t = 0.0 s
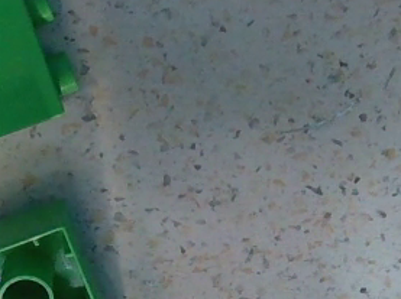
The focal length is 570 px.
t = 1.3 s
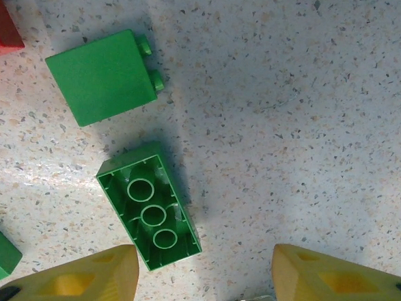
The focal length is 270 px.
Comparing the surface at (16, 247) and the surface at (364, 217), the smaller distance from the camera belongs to the surface at (16, 247).
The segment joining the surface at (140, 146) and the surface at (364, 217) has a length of 16 centimetres.
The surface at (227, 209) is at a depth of 17 centimetres.
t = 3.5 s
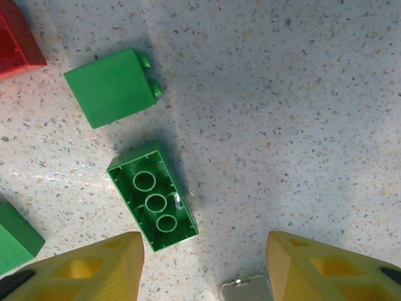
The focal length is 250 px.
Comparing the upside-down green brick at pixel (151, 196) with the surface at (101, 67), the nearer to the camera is the surface at (101, 67).
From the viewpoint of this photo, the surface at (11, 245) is 15 centimetres away.
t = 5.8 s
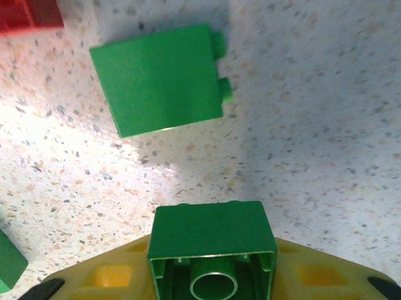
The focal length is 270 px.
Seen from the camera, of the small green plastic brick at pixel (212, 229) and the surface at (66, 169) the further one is the surface at (66, 169).
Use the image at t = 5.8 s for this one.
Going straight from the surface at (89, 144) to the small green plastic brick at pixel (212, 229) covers 7 centimetres.
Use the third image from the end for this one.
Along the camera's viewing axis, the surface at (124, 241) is 16 centimetres out.
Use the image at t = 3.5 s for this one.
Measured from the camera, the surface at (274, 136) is 17 centimetres away.
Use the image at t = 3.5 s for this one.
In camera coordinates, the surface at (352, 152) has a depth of 18 centimetres.
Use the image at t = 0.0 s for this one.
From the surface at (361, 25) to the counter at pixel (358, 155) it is 3 centimetres.
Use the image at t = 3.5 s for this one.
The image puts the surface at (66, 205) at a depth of 16 centimetres.
